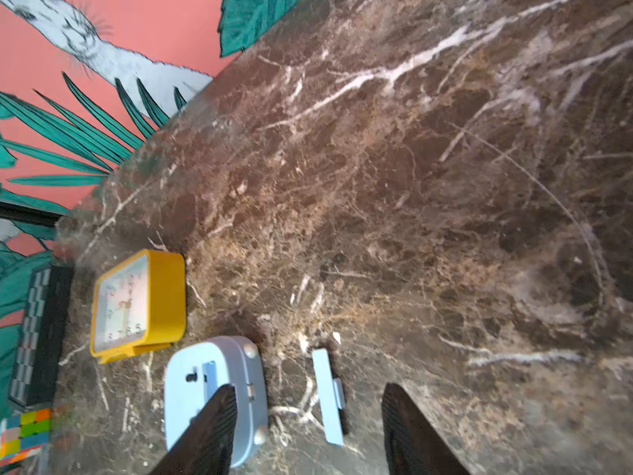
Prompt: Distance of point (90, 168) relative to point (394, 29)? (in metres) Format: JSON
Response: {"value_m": 0.620}

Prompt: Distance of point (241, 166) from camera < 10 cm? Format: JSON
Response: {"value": false}

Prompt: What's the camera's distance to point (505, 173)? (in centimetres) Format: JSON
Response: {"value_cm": 16.4}

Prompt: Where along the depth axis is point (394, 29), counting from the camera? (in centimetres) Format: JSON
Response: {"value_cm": 22.3}

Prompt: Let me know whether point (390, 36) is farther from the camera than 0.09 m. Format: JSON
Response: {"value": true}

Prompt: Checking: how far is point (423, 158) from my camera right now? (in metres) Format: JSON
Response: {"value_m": 0.191}

